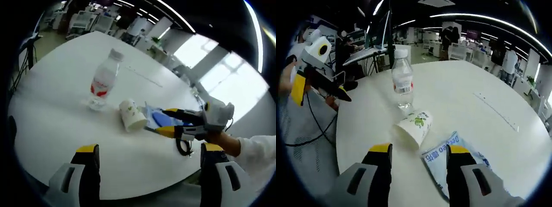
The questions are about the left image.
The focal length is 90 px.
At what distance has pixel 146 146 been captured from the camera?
27.3 cm

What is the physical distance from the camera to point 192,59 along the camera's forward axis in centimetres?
296.4

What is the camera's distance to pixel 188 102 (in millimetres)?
873

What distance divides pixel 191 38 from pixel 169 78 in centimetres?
421.5

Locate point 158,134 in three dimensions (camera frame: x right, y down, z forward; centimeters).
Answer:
(4.6, 10.8, 34.0)

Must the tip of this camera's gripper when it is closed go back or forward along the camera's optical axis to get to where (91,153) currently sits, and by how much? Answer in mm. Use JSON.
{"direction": "back", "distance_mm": 48}

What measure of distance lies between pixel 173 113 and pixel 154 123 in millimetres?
104

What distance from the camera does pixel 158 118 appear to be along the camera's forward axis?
0.371 meters

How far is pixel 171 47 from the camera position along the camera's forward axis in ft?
14.000

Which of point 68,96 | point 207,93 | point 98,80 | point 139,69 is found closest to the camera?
point 98,80

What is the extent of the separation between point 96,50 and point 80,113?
42.2 centimetres

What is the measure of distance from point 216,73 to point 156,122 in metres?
2.878

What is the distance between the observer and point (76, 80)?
0.238 meters

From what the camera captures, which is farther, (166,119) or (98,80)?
(166,119)

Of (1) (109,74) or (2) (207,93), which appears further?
(2) (207,93)

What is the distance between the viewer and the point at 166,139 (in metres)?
0.347

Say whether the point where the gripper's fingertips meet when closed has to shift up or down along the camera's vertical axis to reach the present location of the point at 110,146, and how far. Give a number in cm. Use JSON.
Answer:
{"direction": "down", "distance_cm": 5.3}

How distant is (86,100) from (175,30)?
666.8 centimetres

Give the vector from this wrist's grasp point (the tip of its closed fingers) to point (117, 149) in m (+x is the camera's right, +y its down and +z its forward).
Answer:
(-0.075, 0.062, 0.088)

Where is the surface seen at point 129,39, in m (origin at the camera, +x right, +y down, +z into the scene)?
(-0.502, -1.975, 2.145)

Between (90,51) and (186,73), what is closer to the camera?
(90,51)

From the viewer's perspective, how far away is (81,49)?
0.332 meters

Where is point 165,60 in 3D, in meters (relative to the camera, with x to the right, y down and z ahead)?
(0.685, -1.650, 3.002)

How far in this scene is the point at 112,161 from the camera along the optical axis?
0.184 metres

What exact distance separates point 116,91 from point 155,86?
29.5cm

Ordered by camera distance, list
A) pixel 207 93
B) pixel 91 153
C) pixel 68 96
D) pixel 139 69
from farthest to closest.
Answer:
pixel 207 93, pixel 139 69, pixel 68 96, pixel 91 153

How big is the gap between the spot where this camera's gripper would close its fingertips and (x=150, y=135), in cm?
19.5
